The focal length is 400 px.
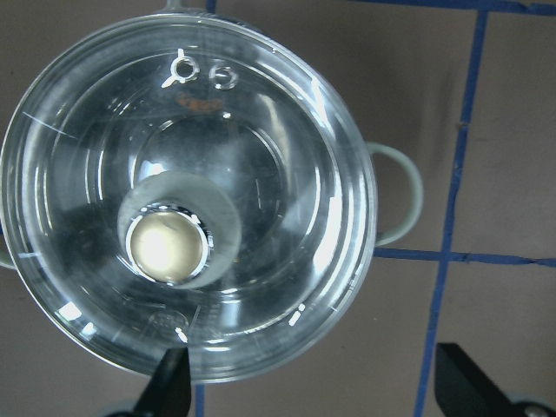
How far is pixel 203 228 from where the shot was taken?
0.20 metres

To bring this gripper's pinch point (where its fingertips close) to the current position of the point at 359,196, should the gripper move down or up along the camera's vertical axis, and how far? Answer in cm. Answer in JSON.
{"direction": "up", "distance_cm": 6.5}

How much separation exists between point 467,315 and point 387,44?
28.6 centimetres

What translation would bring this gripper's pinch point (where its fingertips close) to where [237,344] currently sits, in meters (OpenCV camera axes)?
(-0.042, 0.040, 0.131)

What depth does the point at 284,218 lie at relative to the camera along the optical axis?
0.34 metres

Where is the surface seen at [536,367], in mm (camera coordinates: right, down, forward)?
(281, 174, 439)

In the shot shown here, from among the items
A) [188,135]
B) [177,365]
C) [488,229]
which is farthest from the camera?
[488,229]

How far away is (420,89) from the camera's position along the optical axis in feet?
1.22

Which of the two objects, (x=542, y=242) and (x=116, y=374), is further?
(x=116, y=374)

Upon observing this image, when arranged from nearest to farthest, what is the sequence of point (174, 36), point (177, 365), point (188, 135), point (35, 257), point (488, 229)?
1. point (177, 365)
2. point (174, 36)
3. point (35, 257)
4. point (188, 135)
5. point (488, 229)

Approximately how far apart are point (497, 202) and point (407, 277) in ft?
0.38

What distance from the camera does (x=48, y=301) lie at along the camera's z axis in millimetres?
274

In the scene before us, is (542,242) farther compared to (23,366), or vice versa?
(23,366)

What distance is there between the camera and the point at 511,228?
0.40 metres

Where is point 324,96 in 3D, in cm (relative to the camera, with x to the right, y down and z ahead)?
(2.7, -6.8, 24.7)

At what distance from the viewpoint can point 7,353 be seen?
432 mm

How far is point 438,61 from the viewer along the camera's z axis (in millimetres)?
367

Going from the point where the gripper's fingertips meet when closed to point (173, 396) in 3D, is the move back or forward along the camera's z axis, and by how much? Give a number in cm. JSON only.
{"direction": "back", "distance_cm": 3.6}

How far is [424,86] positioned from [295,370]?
318 millimetres

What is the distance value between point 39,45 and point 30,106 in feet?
0.53

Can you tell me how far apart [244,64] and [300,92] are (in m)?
0.04

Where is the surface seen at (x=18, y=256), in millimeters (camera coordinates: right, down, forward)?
(-173, 32, 266)

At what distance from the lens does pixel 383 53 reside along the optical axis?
0.37 metres

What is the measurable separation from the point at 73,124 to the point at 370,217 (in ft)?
0.69

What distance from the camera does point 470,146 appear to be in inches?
15.17

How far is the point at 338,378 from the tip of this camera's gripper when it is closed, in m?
0.31
